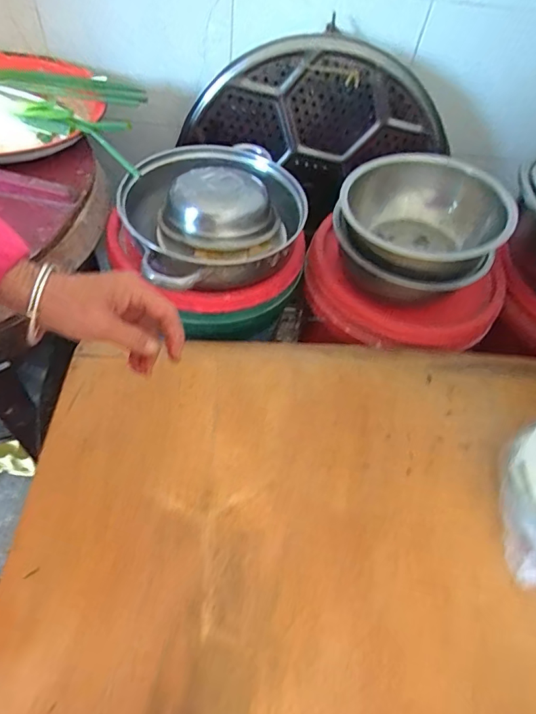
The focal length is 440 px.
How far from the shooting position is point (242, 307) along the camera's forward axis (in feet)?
2.072

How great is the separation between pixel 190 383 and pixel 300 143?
54.1 cm

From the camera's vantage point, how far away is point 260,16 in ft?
2.468

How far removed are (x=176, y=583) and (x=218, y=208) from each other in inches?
18.37

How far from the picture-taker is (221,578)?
43.5 cm

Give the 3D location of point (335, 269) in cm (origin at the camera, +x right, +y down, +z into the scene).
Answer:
(9.7, -12.5, 64.4)

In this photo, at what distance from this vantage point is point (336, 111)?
31.91 inches

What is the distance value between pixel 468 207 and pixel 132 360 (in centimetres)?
50.6

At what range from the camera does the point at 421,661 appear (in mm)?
403

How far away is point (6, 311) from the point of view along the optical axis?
1.808 feet

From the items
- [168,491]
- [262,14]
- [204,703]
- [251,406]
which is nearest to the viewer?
[204,703]

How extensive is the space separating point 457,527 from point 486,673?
0.430 feet

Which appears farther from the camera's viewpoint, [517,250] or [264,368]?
[517,250]

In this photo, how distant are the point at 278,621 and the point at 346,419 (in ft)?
0.768

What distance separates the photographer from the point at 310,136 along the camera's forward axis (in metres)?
0.841

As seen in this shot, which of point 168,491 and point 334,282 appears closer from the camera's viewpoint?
point 168,491

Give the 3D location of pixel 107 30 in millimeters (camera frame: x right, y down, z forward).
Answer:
(-321, -652, 902)

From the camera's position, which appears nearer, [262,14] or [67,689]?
[67,689]

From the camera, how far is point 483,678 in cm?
40.1

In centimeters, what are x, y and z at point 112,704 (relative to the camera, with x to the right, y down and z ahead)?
(-13.4, 29.9, 37.0)

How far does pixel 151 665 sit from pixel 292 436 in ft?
0.874

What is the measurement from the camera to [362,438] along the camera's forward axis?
1.735 feet

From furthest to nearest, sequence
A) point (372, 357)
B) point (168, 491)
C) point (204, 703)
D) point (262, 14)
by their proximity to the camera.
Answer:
point (262, 14) → point (372, 357) → point (168, 491) → point (204, 703)
